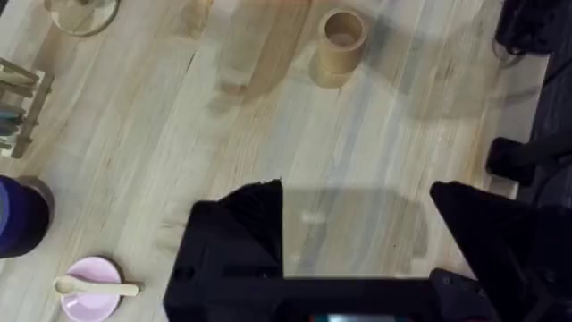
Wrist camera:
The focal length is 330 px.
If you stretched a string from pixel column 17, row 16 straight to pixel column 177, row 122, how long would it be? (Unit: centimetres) 31.2 cm.
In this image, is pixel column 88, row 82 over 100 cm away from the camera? No.
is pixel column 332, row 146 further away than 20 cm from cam Yes.
